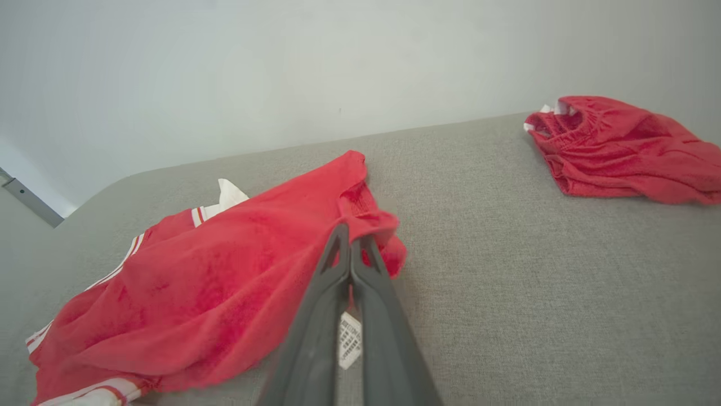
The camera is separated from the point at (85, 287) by 32.9 cm.
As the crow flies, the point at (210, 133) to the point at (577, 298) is 79.1 cm.
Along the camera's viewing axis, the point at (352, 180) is 34.0 cm out.
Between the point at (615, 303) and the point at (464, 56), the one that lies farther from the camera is the point at (464, 56).
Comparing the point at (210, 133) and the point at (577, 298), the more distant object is the point at (210, 133).
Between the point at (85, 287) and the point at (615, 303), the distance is 55.4 cm.
